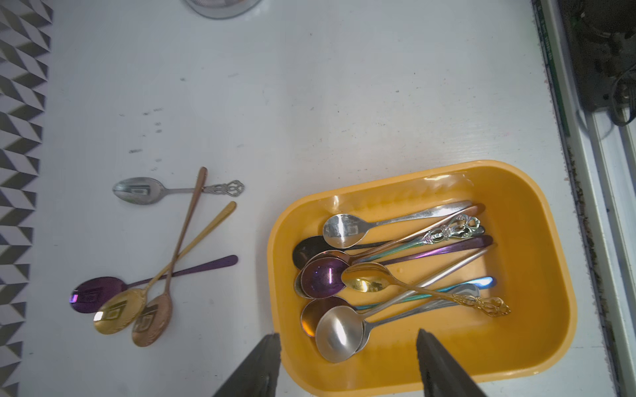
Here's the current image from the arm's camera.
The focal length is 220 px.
[request] checking depth order, the purple spoon seen at (94,294) or the gold spoon seen at (368,283) nearer the camera?
[reply] the gold spoon
[request] I'm wondering how far the gold spoon seen at (368,283) is from the storage box seen at (537,192). Use inches. Write numbers in words.
[reply] six inches
[request] Which sits in front relative to the camera, the silver spoon seen at (137,189) or the storage box seen at (537,192)?
[reply] the storage box
[request] Estimate how far from the lens the point at (127,346) is. Use inches. Write numbers in words.
[reply] eleven inches
